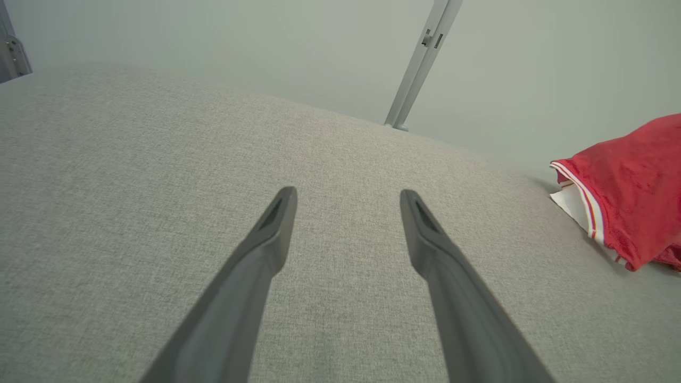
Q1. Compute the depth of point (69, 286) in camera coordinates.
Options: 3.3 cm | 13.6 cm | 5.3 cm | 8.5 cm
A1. 13.6 cm

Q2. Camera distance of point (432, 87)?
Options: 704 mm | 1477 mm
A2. 704 mm

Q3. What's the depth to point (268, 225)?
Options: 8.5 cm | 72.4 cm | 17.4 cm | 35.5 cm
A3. 8.5 cm

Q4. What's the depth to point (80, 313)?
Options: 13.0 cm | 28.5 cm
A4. 13.0 cm

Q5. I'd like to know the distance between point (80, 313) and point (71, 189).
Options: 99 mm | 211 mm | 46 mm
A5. 99 mm

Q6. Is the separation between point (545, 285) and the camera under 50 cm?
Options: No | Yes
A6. Yes

